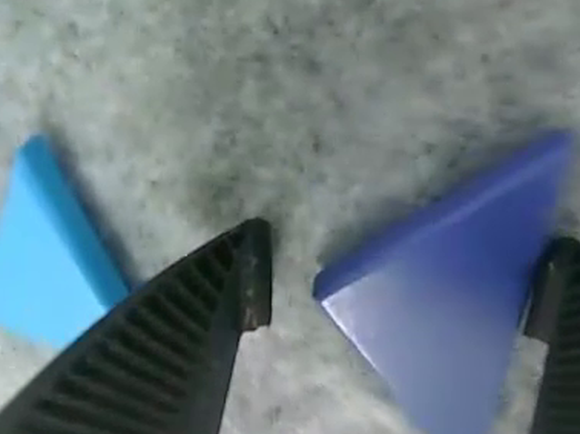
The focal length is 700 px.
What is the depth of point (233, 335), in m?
0.106
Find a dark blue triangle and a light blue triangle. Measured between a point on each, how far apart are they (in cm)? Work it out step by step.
Dark blue triangle: at (448, 333), depth: about 11.2 cm
Light blue triangle: at (42, 255), depth: about 11.2 cm
Difference across the image: about 6.6 cm
Depth difference = 11.2 - 11.2 = 0.0 cm
Total distance = sqrt(difference across the image^2 + depth difference^2) = sqrt(6.6^2 + 0.0^2) = 6.6 cm
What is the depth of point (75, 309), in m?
0.115
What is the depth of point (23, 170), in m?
0.107
